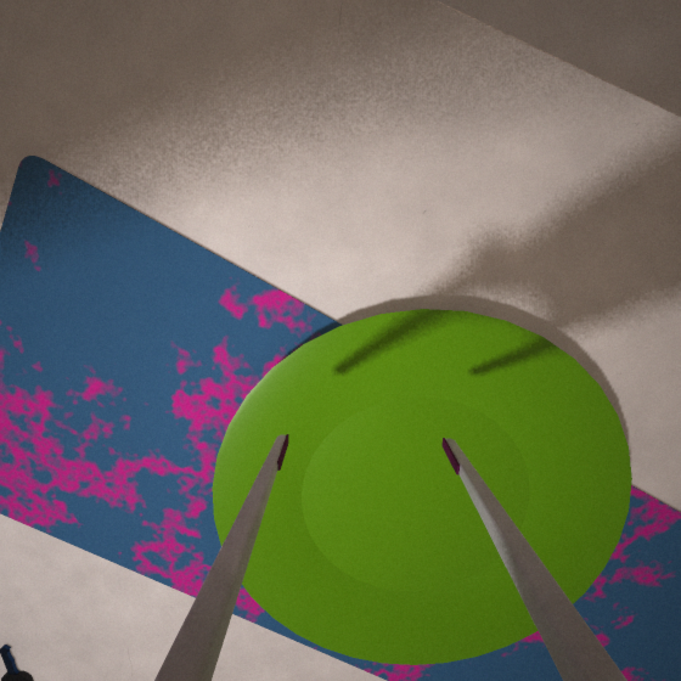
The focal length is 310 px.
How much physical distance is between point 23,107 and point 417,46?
0.210m

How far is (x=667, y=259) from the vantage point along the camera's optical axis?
0.178 metres

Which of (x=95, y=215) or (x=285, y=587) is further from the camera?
(x=285, y=587)

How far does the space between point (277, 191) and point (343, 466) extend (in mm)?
174

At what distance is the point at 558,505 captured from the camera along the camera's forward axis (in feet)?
0.670

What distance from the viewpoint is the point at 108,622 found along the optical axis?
249 millimetres

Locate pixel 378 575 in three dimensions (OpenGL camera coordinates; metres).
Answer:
(0.028, -0.172, -0.226)

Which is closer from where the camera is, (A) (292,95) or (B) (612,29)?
(A) (292,95)

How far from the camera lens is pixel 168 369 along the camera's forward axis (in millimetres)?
196

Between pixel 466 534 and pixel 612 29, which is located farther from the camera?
pixel 612 29

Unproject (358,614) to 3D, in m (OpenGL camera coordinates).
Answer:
(0.013, -0.201, -0.227)

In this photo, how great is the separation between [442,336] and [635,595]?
25.9 centimetres

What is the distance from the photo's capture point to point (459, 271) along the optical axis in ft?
0.594

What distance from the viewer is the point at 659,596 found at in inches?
9.12

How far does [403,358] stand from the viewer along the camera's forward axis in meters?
0.180

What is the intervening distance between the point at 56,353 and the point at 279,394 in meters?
0.145

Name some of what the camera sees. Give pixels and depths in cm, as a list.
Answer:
- key [12, 668]: 25.9 cm
- plate [394, 497]: 21.1 cm

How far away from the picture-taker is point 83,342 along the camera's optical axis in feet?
0.633
